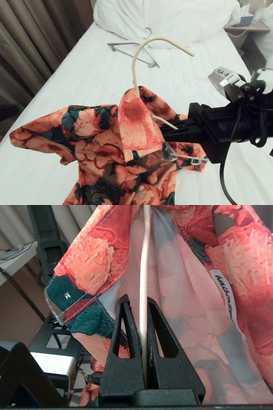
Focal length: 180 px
<question>Camera distance of the surface at <97, 255> (centimeters)? Just the number.</question>
<answer>11.4</answer>
<question>Nearer to camera: the surface at <74, 381>, or the surface at <76, 264>?</question>
<answer>surface at <76, 264></answer>
<question>How far from the surface at <91, 250> is the surface at <74, 381> (centimeters)? Just the number.</question>
<answer>44.9</answer>
<question>please estimate depth for the surface at <22, 399>
Answer in centimeters. Just the number.</question>
<answer>28.1</answer>
<question>How far from the surface at <22, 399> is the surface at <26, 374> (centimeters)? Just the number.</question>
<answer>5.8</answer>
